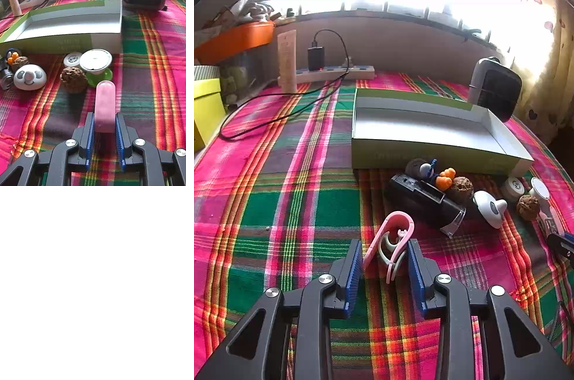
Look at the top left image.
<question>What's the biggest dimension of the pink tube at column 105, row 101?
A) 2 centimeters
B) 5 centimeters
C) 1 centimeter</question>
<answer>B</answer>
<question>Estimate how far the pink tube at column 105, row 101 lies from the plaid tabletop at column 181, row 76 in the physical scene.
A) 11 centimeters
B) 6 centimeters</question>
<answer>A</answer>
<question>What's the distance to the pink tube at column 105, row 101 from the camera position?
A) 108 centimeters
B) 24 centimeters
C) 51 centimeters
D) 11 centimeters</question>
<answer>D</answer>
